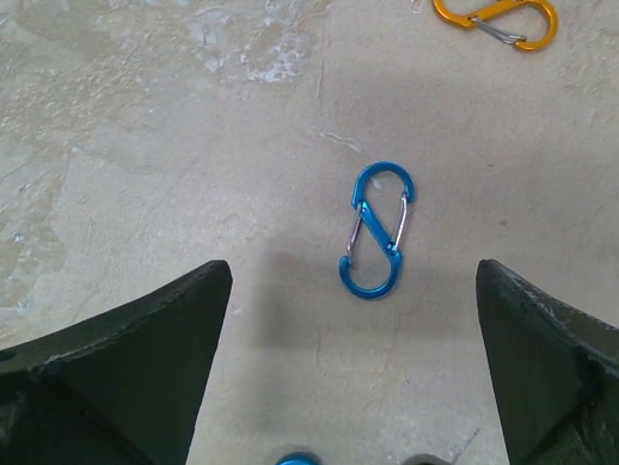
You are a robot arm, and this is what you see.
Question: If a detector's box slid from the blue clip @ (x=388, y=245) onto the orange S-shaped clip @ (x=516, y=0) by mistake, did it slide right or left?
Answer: right

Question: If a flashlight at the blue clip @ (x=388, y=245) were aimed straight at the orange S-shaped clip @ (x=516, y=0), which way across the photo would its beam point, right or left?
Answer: right

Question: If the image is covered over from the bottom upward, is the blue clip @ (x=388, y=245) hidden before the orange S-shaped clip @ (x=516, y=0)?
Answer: yes

